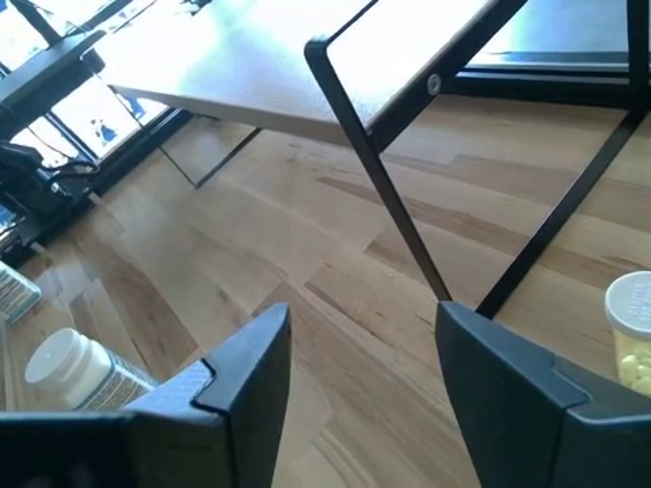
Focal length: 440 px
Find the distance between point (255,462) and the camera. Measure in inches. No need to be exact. About 3in.
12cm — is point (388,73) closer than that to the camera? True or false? False.
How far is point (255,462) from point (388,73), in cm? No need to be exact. About 15cm.
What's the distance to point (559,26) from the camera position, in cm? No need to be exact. About 40cm.
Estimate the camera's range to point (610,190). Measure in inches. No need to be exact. About 11in.
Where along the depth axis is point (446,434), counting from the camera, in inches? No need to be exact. About 9in.
